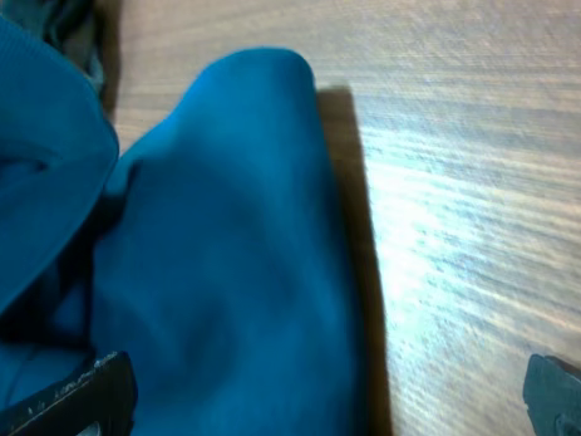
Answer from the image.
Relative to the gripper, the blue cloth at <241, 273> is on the left.
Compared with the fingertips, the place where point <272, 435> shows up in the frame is lower.
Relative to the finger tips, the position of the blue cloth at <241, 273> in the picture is higher.
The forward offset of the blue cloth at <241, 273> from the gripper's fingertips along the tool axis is 2 in.
